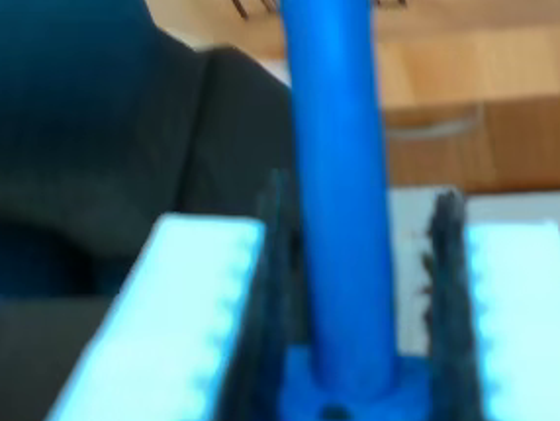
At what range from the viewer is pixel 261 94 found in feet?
3.99

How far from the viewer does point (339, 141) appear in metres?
0.10

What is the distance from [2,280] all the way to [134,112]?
0.18 meters

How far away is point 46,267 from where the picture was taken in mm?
1048

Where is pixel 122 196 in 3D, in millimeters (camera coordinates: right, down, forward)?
(-127, -11, 986)

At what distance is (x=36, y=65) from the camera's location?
1.05 metres

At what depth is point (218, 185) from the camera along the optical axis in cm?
113.7

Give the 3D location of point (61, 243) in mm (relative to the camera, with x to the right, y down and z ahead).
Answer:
(-188, 29, 1053)

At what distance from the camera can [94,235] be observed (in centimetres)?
104.1

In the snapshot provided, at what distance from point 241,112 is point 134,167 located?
0.20m

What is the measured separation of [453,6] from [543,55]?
112 millimetres

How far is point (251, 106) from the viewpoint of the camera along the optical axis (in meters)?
1.20

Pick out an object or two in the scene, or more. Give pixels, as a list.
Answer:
- cable [333, 87]

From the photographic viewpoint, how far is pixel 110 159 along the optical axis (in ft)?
3.21
